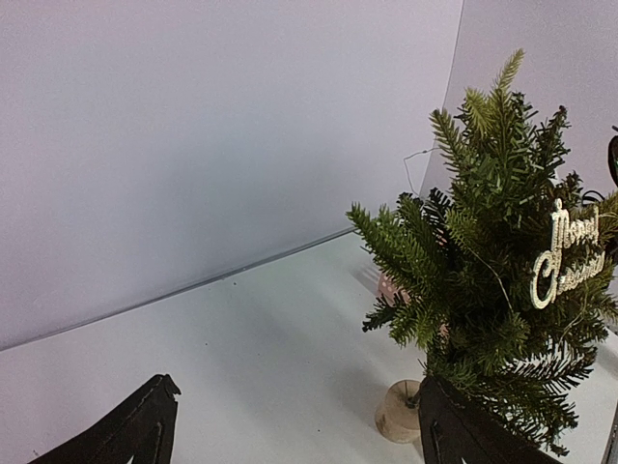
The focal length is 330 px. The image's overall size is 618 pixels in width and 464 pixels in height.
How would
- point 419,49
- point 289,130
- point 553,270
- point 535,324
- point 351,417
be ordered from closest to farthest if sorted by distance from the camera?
1. point 553,270
2. point 535,324
3. point 351,417
4. point 289,130
5. point 419,49

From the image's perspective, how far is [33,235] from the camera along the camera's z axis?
0.35 m

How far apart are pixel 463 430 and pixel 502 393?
205 millimetres

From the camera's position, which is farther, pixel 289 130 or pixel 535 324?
pixel 289 130

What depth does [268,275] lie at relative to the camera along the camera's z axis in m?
0.61

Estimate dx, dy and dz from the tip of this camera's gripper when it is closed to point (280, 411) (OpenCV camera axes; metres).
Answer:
(-0.025, 0.184, 0.285)

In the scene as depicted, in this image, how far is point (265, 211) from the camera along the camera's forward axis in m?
0.60

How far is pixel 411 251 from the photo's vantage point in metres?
0.18

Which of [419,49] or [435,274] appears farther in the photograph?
[419,49]

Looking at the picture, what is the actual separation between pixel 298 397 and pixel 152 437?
364mm

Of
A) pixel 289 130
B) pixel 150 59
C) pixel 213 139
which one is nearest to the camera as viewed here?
pixel 150 59

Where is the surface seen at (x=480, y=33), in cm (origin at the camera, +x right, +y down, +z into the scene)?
(45.5, -48.8, 64.8)

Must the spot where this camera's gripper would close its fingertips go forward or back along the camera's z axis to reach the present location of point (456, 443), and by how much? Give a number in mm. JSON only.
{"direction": "back", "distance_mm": 26}

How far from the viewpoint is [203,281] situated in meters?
0.59

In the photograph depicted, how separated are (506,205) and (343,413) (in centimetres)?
34.2

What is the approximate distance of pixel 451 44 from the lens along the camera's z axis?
69.7 cm

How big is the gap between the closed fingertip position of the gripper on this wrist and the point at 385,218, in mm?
96

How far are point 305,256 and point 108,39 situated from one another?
518mm

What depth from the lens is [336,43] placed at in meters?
0.51

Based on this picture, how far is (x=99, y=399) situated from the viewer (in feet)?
1.12

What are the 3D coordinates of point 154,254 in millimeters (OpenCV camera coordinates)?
(-237, 45, 498)

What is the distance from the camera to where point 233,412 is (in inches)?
14.50

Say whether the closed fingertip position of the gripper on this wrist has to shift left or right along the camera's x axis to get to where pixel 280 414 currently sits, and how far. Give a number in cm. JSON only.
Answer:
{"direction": "left", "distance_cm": 2.5}

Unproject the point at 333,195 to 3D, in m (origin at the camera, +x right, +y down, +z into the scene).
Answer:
(0.071, -0.066, 0.701)

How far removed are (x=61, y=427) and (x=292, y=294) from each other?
1.403 ft

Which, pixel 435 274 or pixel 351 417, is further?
pixel 351 417

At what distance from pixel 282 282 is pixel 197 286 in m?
0.15
